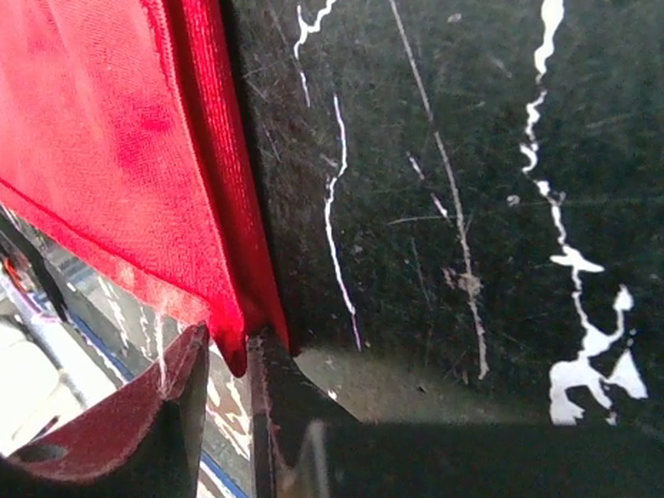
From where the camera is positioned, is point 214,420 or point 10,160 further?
point 214,420

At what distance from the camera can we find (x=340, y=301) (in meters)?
0.117

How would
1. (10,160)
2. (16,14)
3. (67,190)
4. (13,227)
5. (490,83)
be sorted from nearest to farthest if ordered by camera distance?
(490,83) → (16,14) → (67,190) → (10,160) → (13,227)

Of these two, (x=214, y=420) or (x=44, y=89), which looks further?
(x=214, y=420)

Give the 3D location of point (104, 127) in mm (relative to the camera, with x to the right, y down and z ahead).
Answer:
(-54, -29, 141)

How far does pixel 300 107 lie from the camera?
0.093m

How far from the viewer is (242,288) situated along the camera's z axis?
13.1 cm

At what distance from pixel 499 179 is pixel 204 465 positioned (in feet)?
0.945

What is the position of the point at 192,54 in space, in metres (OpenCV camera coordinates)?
(-0.023, -0.031, 0.099)

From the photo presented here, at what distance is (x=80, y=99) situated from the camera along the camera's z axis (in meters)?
0.143

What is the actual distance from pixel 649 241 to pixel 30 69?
157mm

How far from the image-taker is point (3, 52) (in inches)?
6.81

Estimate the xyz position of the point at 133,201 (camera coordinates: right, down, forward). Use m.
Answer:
(-0.050, -0.012, 0.152)

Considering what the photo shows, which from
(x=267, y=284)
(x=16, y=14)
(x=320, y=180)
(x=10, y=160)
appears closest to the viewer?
(x=320, y=180)

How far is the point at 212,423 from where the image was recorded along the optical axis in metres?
0.259

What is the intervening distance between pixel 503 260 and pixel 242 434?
0.174 m

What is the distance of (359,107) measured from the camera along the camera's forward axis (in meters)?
0.084

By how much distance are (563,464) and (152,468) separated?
0.050 metres

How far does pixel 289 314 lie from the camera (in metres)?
0.138

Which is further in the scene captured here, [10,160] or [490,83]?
[10,160]

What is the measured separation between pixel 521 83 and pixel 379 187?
2.9 centimetres

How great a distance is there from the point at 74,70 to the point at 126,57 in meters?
0.029

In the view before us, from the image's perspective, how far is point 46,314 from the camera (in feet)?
1.753
